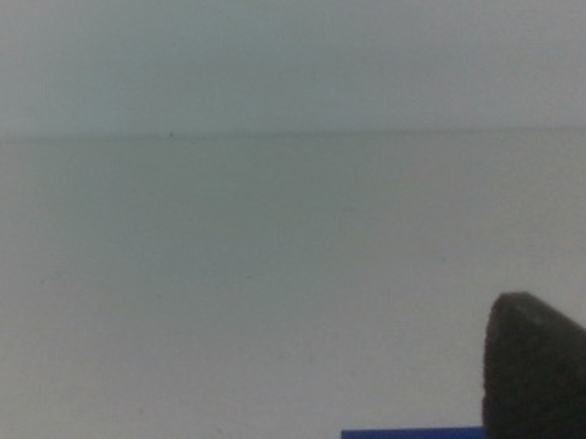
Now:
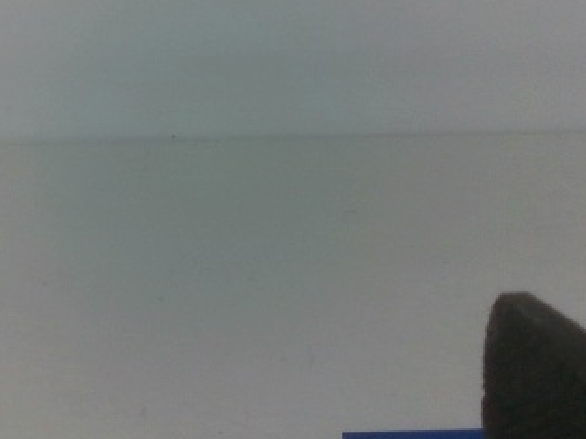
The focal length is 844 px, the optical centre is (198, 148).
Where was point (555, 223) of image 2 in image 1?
[555, 221]
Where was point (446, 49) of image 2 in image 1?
[446, 47]
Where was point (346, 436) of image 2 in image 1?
[345, 434]
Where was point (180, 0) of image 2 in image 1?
out of view
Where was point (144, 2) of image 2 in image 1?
[143, 0]
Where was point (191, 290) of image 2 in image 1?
[189, 288]
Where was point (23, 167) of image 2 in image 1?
[21, 165]
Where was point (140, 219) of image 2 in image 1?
[139, 217]
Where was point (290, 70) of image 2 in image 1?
[289, 67]
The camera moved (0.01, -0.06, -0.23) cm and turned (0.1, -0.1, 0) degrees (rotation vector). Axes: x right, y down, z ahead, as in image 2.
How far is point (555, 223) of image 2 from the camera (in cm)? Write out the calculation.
In image 1: (555, 221)
Lens distortion: small
Corrected for the turn = (555, 221) rotated by (-0.1, 0.1, 0) degrees = (557, 223)
Parallax in x = 557 - 555 = 2 px, too small to triangulate
Depth ≈ 52.6 cm
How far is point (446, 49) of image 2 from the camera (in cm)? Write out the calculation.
In image 1: (446, 47)
Lens distortion: small
Corrected for the turn = (446, 47) rotated by (-0.1, 0.1, 0) degrees = (448, 48)
Parallax in x = 448 - 446 = 2 px, too small to triangulate
Depth ≈ 61.9 cm
